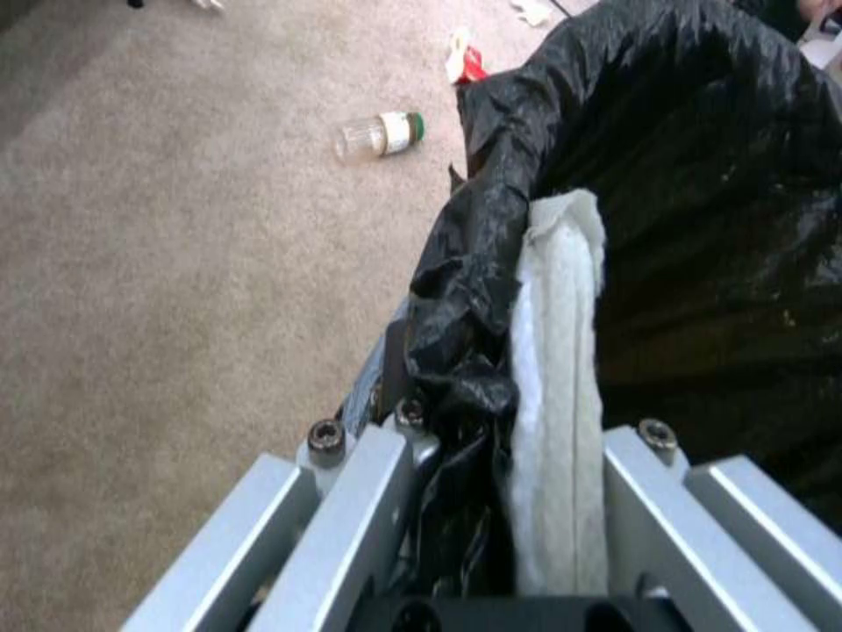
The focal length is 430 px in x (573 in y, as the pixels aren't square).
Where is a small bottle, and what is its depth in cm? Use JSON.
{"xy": [379, 135], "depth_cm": 73.5}
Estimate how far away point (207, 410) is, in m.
0.471
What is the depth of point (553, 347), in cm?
9.8
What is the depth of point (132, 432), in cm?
44.0
